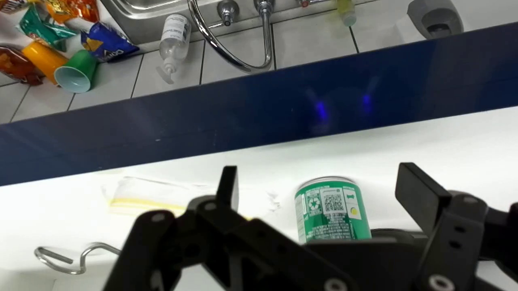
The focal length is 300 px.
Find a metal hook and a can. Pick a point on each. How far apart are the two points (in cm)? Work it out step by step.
Metal hook: pixel (42, 251), depth: about 37.9 cm
Can: pixel (330, 208), depth: about 22.7 cm
Offset across the image: about 34.6 cm
Depth offset = 37.9 - 22.7 = 15.2 cm
Straight-line distance = sqrt(offset across the image^2 + depth offset^2) = sqrt(34.6^2 + 15.2^2) = 37.8 cm
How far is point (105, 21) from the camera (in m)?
0.820
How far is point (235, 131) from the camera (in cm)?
21.5
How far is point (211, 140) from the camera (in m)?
0.216
